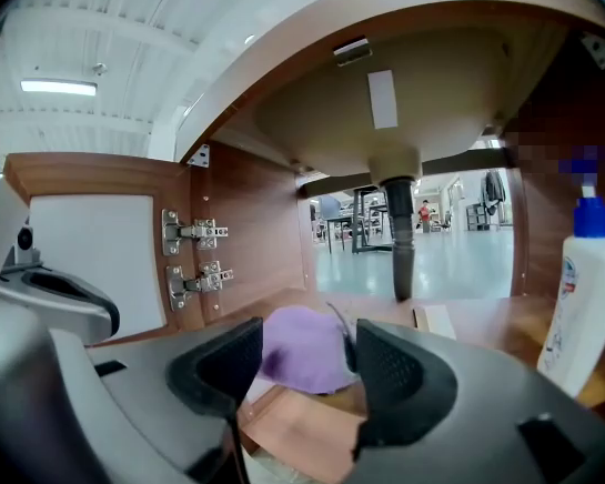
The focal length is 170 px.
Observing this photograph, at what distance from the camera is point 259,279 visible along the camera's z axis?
35.1cm

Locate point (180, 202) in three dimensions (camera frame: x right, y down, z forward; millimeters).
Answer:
(-175, -56, 207)

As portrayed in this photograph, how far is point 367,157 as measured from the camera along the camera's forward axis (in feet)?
0.692

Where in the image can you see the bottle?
(580,292)

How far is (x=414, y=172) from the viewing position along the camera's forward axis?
18.4 centimetres

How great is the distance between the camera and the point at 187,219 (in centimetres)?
21.6

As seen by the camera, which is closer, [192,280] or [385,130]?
[385,130]

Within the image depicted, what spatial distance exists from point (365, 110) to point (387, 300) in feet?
0.963

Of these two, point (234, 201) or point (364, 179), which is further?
point (364, 179)

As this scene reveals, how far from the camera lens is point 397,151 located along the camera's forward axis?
0.586 ft

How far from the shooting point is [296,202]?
1.567 feet

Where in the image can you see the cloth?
(299,366)

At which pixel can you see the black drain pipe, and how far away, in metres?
[400, 235], 0.214 metres

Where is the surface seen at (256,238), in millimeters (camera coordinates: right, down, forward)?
(-97, -8, 352)

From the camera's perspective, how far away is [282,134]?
0.698 feet

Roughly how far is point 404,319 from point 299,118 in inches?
11.94

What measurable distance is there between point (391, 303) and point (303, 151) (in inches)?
11.37

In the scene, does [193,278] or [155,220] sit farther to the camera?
[193,278]

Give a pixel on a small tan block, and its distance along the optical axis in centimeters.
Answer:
(432, 318), 18.3 centimeters

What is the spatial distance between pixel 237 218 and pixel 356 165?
0.779 feet

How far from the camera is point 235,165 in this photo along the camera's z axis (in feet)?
1.022
